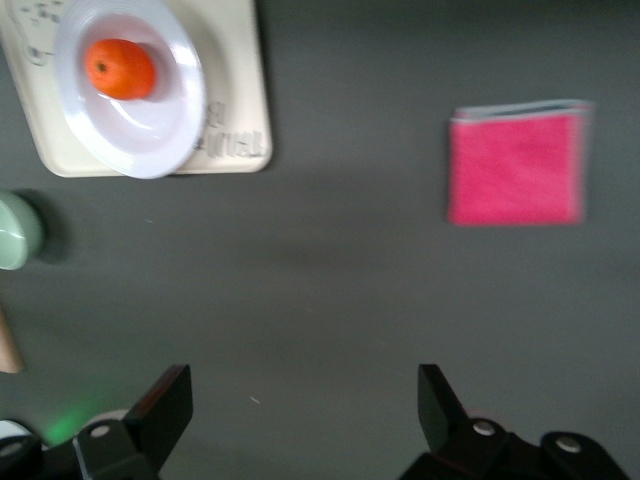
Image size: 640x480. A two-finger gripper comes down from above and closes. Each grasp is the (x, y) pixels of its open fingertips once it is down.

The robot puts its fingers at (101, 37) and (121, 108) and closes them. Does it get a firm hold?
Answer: Yes

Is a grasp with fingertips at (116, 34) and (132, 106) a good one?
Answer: Yes

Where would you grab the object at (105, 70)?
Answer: [[120, 29], [129, 109]]

